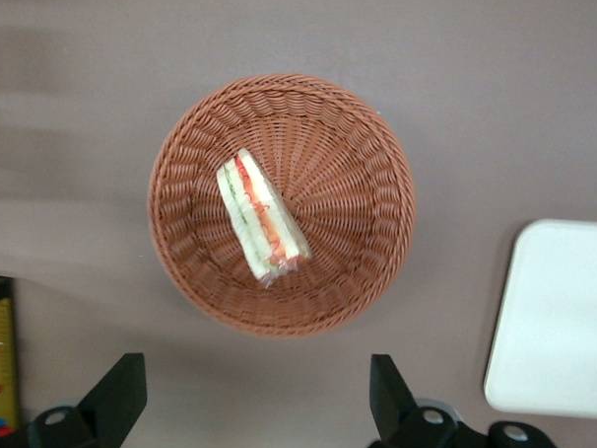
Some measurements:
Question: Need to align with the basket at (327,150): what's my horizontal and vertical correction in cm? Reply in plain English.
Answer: In the plane normal to the approach direction, the tool must move to align with the basket at (327,150) by 5.8 centimeters right and 10.4 centimeters up.

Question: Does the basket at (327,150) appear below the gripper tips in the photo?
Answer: No.

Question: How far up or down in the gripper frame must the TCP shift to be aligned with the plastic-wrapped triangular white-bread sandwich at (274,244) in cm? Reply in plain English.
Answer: Viewed through the wrist-mounted camera, the plastic-wrapped triangular white-bread sandwich at (274,244) is displaced vertically from the gripper's boresight by 1.3 centimeters up.

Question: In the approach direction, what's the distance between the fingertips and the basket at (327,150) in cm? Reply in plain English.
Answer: The forward offset of the basket at (327,150) from the gripper's fingertips along the gripper's pointing direction is 30.1 centimeters.

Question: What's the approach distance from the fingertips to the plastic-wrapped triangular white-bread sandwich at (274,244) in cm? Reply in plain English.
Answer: Along the tool axis, the plastic-wrapped triangular white-bread sandwich at (274,244) sits beyond the tool tip by 20.1 centimeters.

